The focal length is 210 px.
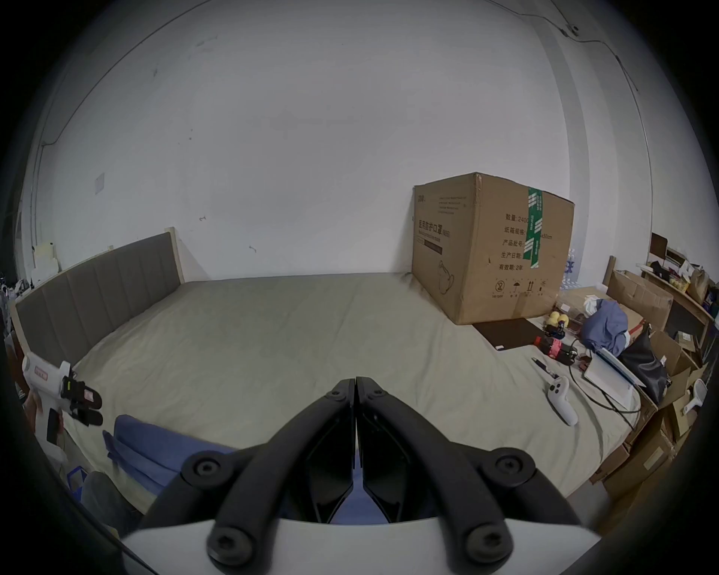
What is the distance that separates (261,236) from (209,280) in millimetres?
460

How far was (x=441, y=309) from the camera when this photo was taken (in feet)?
2.548

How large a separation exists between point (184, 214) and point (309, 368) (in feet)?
4.182

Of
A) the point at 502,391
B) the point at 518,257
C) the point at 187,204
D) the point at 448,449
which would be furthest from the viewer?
the point at 187,204

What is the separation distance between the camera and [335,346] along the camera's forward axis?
0.571 metres

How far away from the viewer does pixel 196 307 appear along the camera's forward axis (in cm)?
78.1

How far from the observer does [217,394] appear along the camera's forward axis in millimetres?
377

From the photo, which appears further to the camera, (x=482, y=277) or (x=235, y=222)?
(x=235, y=222)

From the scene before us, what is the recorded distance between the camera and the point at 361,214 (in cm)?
109.5

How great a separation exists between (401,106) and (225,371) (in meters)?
1.384

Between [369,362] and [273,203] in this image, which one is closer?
[369,362]

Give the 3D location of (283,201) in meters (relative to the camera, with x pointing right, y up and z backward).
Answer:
(-0.408, 0.461, -1.036)

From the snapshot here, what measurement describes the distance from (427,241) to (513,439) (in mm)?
828

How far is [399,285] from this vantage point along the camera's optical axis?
100.1 cm

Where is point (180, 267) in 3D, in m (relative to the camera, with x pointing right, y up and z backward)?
(-1.192, 0.140, -1.090)

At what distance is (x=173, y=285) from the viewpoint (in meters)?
1.006

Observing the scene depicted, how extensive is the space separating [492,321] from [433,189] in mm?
582

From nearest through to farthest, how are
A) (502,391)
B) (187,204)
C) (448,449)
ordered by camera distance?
(448,449) < (502,391) < (187,204)

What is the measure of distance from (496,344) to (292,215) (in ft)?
3.580

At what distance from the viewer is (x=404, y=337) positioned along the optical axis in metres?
0.609

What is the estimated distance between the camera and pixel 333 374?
0.472m

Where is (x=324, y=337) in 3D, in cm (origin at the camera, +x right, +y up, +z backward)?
(-10.3, -14.5, -61.3)

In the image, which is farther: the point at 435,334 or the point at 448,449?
the point at 435,334
